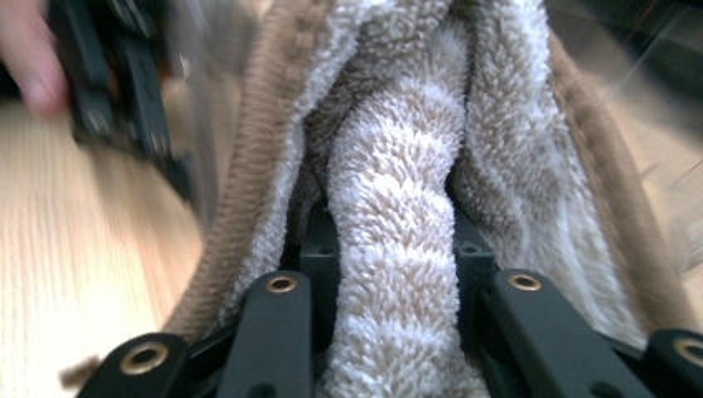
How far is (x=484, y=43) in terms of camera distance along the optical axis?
0.078 m

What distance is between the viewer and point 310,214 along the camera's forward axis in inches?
3.45

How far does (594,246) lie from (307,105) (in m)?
0.073

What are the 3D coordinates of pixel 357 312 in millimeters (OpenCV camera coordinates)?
(1, 22, 69)

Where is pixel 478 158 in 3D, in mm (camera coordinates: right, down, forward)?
(30, -10, 86)

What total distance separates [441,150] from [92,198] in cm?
18.0

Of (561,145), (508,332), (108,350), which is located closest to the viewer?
(508,332)

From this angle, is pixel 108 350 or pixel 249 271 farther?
pixel 108 350

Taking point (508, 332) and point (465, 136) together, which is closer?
point (508, 332)

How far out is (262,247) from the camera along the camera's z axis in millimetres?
75

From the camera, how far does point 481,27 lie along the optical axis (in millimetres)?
77

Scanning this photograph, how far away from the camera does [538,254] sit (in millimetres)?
91

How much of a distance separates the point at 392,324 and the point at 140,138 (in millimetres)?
135

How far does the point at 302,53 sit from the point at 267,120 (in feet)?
0.049

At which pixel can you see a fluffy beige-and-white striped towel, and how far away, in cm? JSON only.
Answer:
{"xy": [398, 184], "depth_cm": 7.5}

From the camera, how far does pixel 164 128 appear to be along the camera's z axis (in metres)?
0.158

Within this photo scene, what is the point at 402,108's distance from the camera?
0.078 m

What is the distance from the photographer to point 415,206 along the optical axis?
0.243ft
